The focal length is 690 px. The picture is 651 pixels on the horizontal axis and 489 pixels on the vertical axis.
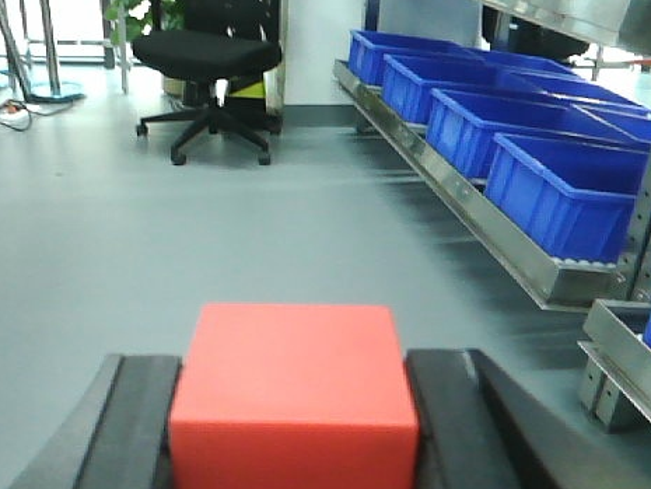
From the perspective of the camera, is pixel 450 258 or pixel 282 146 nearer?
pixel 450 258

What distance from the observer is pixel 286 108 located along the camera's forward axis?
326.5cm

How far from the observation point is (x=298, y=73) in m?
3.19

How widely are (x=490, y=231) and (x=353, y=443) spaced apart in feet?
5.35

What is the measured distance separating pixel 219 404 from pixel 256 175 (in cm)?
267.6

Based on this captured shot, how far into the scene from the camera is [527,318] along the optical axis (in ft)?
6.43

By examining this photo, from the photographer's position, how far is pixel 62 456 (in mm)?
87

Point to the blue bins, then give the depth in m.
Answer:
[559,184], 1.466 m

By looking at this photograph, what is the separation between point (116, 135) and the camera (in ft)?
10.05

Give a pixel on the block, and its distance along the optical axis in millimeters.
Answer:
(294, 444), 90 millimeters

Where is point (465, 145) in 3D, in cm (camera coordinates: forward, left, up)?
(188.9, -37.7, 27.0)

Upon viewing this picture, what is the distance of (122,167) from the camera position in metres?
2.73

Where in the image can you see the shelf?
[507,254]

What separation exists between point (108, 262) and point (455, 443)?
2.08 m

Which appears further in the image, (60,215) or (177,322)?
(60,215)

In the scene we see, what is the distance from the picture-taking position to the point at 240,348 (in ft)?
0.34

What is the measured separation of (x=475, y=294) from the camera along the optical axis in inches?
80.80

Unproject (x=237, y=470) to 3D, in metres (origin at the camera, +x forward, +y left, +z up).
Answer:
(0.092, 0.012, -0.029)

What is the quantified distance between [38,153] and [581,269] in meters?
2.23
